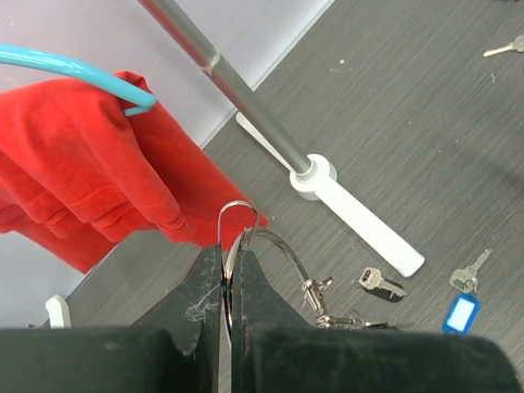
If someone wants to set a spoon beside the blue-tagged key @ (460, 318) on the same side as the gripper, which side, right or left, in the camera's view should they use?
left
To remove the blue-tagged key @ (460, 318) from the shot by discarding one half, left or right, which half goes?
right
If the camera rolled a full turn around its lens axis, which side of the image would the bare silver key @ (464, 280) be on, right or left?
right
